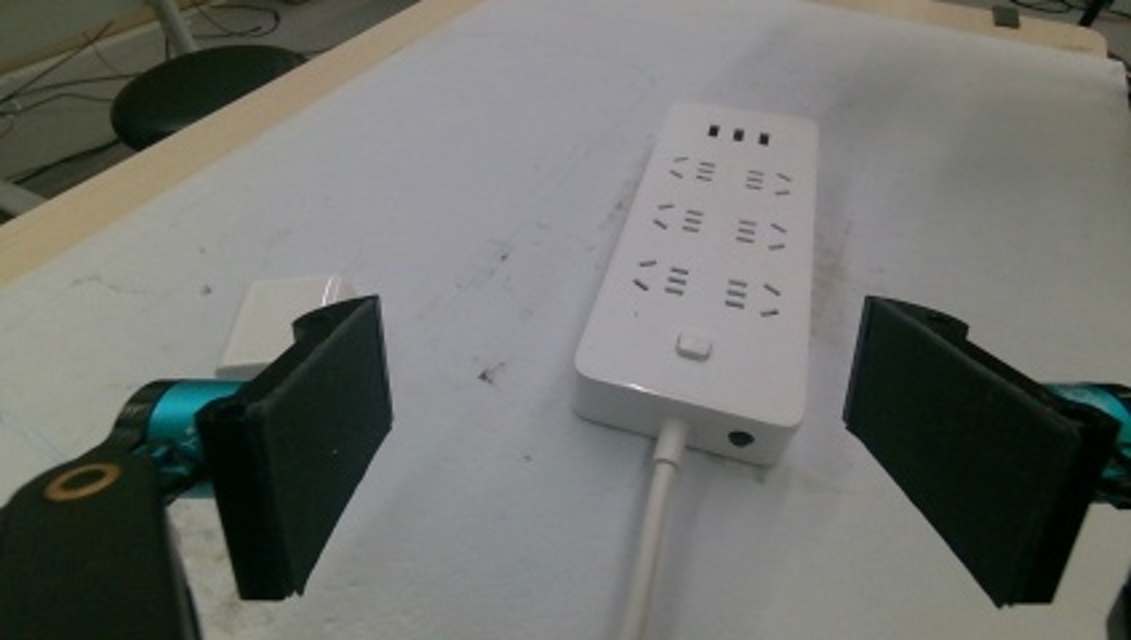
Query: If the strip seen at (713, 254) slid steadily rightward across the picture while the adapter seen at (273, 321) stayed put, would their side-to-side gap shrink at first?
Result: no
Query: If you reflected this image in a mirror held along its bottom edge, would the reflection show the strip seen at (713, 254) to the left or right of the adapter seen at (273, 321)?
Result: right
